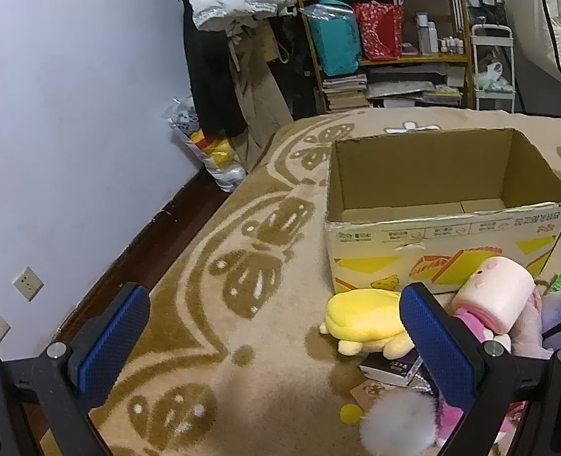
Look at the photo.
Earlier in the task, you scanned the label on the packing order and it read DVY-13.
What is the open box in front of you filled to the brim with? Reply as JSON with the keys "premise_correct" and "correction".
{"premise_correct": false, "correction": "The open box is not filled to the brim; its visible inside looks empty."}
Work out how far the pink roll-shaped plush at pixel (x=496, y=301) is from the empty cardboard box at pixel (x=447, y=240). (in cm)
6.8
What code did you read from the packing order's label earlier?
The packing order's label read DVY-13.
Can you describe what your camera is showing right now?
My gripper is over a patterned brown surface with an open box and a pile of soft toys on the right, a pale wall on the left and cluttered shelves in the background.
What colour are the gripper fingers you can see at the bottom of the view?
The gripper fingers are black.
